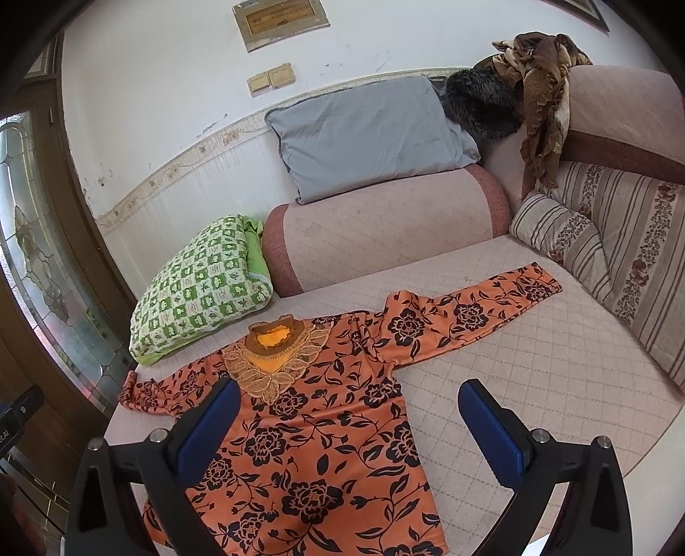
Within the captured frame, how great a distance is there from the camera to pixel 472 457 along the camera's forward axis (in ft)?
0.87

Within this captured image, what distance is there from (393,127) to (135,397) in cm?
111.4

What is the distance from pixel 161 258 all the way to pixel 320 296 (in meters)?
0.89

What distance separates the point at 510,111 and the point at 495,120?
6.8cm

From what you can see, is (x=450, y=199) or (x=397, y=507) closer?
(x=397, y=507)

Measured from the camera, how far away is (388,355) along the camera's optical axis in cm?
44.7

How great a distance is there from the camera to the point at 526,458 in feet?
0.18

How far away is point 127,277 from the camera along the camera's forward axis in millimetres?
977

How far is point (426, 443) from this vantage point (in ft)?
1.01

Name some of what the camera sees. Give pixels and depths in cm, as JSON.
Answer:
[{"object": "grey pillow", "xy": [368, 133], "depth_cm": 70.0}, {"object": "pink bolster", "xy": [385, 231], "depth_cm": 71.0}]

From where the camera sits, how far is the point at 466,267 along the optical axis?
0.61 meters

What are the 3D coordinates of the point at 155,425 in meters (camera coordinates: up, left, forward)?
(-0.288, 0.444, 0.437)

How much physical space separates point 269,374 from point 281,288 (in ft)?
1.13

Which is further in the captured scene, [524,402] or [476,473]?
[524,402]

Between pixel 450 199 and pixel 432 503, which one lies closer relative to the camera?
pixel 432 503

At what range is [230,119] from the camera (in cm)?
73.6

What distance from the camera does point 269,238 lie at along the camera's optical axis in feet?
2.56

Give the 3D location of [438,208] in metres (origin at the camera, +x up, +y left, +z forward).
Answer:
(0.267, -0.263, 0.693)
